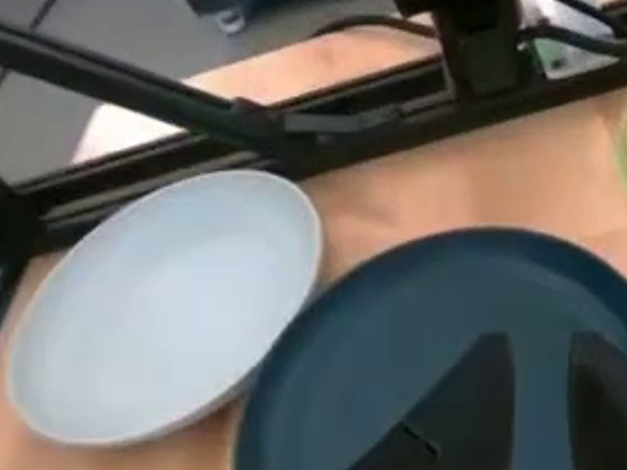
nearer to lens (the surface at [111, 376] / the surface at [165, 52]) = the surface at [111, 376]
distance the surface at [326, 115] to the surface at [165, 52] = 2294mm
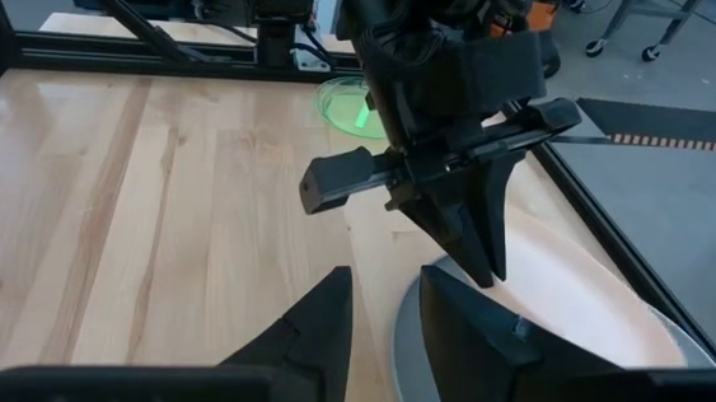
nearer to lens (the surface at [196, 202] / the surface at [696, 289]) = the surface at [196, 202]
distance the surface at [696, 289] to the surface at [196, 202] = 2070mm
